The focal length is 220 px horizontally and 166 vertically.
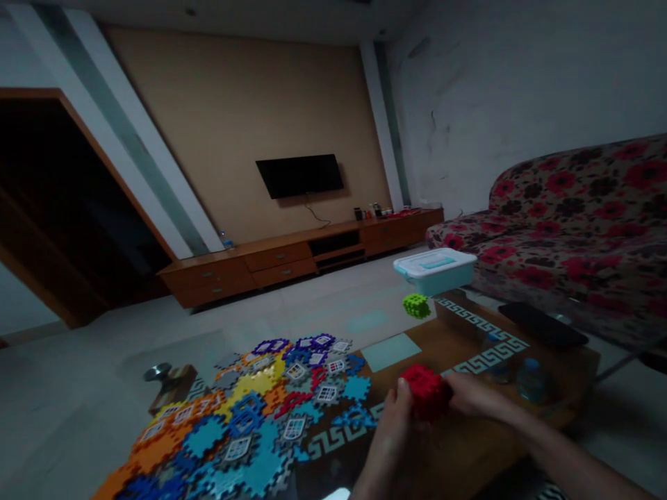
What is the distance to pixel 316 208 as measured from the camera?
240.4cm

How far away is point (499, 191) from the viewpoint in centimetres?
139.2

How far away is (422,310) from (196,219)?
6.802ft

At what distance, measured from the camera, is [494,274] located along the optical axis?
3.253 feet

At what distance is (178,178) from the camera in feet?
6.118

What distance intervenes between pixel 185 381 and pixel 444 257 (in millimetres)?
944

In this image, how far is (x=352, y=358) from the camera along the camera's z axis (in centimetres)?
51.1

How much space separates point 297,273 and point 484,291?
150.8 cm

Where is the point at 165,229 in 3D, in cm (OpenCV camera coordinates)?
(-138.3, -23.1, 208.0)

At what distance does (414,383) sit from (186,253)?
2.382 meters

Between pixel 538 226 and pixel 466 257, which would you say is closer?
pixel 466 257

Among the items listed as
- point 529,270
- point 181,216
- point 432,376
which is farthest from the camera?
point 181,216

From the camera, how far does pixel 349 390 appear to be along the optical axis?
0.434 metres

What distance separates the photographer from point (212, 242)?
2.223 metres

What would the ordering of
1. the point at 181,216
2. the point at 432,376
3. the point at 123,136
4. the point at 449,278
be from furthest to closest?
the point at 181,216 → the point at 123,136 → the point at 449,278 → the point at 432,376

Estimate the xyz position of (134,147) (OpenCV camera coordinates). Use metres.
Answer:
(-1.304, -0.907, 1.660)

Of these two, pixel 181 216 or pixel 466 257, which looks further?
pixel 181 216

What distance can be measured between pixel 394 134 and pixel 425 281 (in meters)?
2.358

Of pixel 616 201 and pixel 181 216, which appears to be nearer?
pixel 616 201

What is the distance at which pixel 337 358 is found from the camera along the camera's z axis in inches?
20.61

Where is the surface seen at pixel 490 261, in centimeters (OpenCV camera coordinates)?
(77.0, 7.4, 98.1)

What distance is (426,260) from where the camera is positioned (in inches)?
28.44

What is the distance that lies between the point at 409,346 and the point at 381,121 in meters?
2.629
